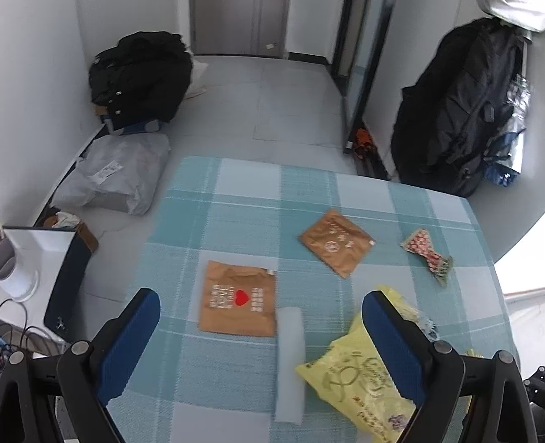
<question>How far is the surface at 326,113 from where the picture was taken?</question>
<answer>The depth of the surface at 326,113 is 53.3 inches.</answer>
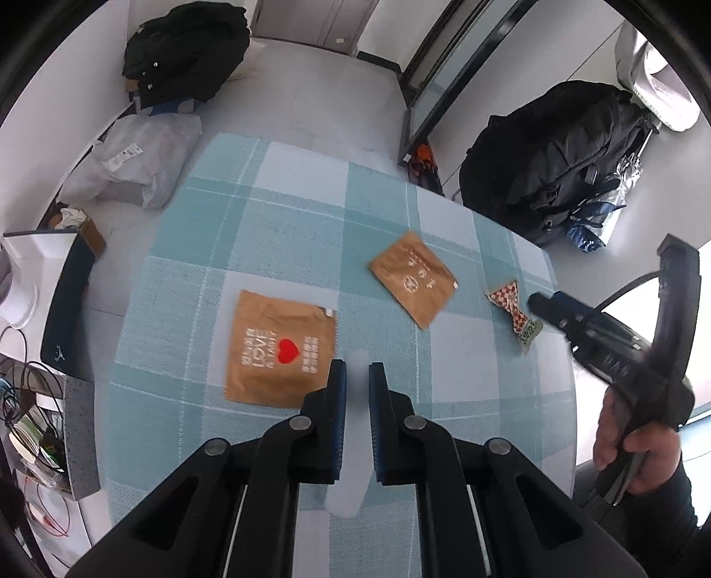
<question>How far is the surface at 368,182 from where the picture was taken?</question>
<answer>The depth of the surface at 368,182 is 9.2 inches.</answer>
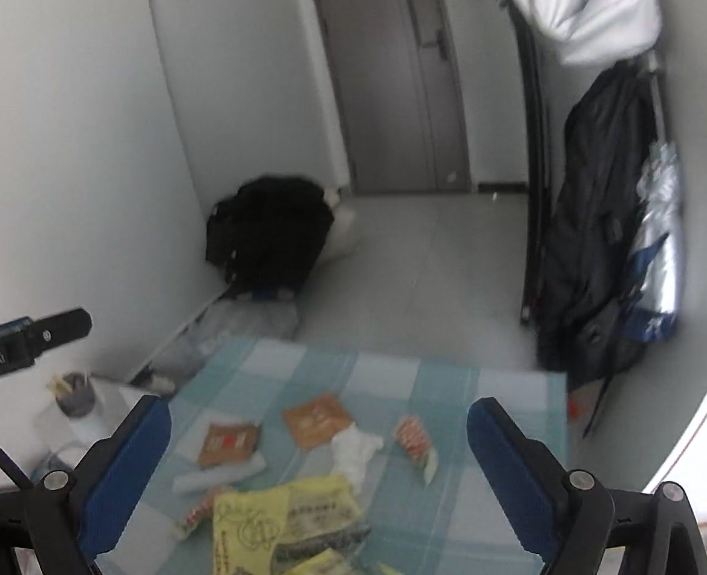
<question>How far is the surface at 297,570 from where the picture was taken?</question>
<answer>The depth of the surface at 297,570 is 7.8 inches.</answer>
